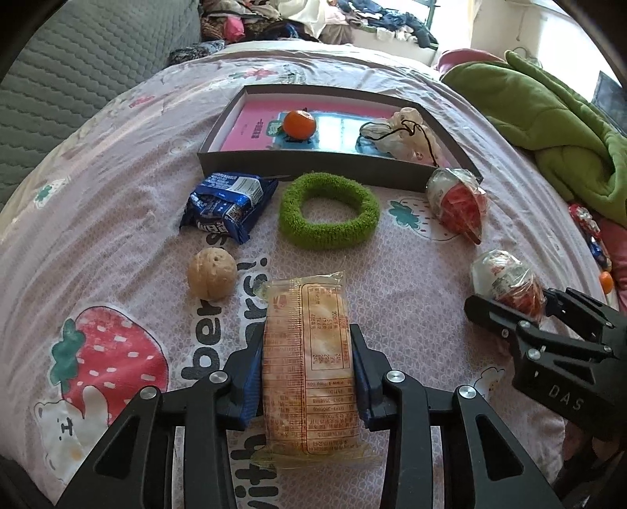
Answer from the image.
Q1. So how far away from us is the spot at (491, 140) in this picture in cm? Round it. Leave out the unit.
A1. 36

Q2. depth of the spot at (387, 151)
I need it in cm. Round it. Leave out the unit.
A2. 25

Q3. bedsheet visible? Reply YES or NO.
A3. YES

Q4. Compute the norm of the vector from the box located at (313, 166) to the spot at (481, 369). I need it in cm. Round it. Leave out the unit.
A4. 21

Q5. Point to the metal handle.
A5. not in view

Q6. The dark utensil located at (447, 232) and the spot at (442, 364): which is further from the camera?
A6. not visible

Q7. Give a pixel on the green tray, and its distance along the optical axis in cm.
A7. not found

